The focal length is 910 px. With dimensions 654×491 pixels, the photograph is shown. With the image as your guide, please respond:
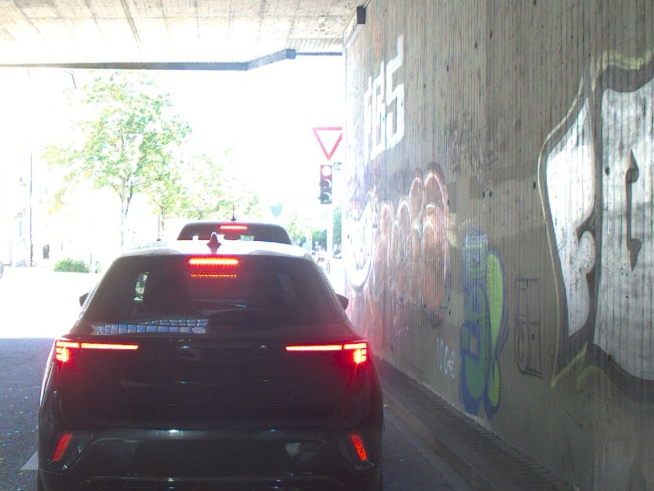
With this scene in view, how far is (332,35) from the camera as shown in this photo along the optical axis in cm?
1548

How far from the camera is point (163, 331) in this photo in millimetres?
4312

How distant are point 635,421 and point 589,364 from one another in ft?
2.15

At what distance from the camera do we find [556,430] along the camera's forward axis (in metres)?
6.12

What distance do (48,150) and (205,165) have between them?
545 inches

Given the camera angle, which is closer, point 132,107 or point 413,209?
point 413,209

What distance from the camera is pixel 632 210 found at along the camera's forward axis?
510 centimetres

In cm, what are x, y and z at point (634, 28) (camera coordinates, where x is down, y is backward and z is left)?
(-111, -506, -165)

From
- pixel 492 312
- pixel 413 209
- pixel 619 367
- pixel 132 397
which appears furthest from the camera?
pixel 413 209

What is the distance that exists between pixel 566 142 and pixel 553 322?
1.14m

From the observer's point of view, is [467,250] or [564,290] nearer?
[564,290]

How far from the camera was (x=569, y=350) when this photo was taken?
5965mm

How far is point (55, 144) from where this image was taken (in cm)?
5470

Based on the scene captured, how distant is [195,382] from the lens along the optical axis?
4189 millimetres

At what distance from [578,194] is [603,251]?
1.76ft

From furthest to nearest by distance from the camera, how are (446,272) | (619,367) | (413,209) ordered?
(413,209) > (446,272) > (619,367)

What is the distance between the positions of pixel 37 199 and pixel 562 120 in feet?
189

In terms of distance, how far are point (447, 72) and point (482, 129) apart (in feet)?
4.67

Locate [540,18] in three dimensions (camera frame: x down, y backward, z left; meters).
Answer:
(-1.49, -6.43, -1.46)

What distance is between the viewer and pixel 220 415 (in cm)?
416

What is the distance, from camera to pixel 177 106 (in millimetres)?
54444

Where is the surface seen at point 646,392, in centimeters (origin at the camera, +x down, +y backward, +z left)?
(73, -489, -165)

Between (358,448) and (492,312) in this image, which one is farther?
(492,312)
